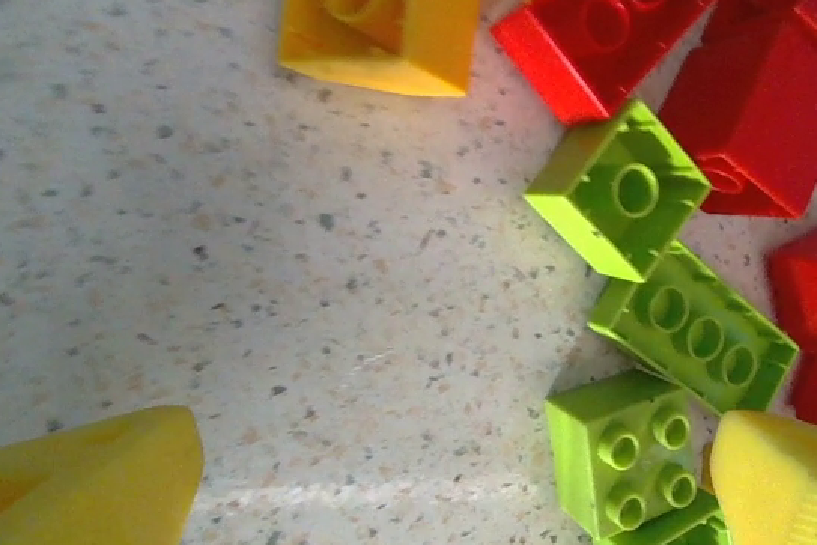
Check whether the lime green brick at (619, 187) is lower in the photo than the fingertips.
no
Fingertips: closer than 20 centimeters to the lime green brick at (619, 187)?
yes
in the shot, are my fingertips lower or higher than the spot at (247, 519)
higher
